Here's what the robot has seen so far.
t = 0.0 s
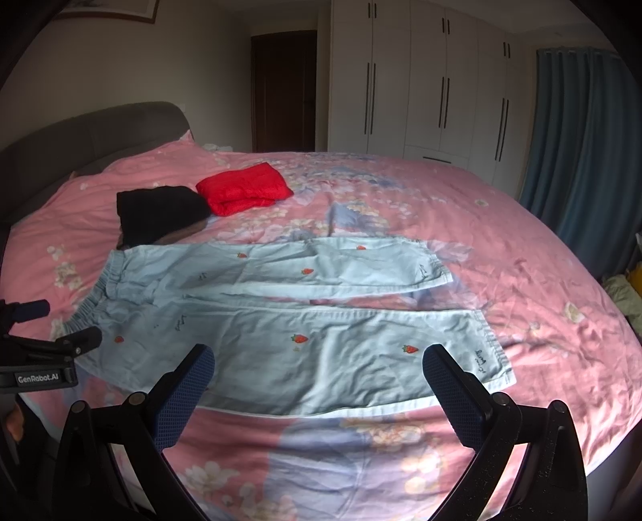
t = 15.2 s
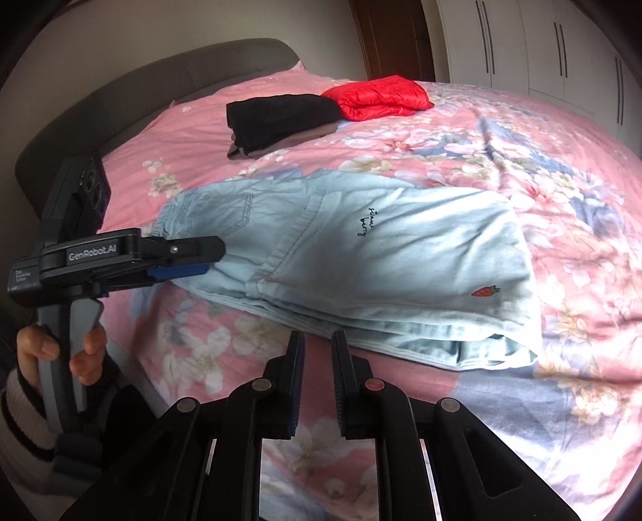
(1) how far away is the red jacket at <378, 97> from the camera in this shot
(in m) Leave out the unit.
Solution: 0.45
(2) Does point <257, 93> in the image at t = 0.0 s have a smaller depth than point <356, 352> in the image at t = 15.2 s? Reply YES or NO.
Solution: NO
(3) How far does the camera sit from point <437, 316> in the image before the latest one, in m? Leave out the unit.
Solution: 0.34
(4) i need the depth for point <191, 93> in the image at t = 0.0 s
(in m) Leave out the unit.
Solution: 1.55
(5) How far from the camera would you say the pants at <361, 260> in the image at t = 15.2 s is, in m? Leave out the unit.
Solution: 0.20
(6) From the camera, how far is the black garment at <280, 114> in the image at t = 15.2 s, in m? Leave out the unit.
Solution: 0.45
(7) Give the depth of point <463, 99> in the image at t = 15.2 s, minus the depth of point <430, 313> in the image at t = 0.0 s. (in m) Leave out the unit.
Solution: 0.14
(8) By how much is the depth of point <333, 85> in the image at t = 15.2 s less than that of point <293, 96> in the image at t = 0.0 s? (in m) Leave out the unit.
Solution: 1.69
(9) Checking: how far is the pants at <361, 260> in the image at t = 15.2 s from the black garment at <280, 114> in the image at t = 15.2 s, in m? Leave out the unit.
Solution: 0.43
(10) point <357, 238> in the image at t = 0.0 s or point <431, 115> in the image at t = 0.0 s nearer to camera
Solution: point <357, 238> in the image at t = 0.0 s
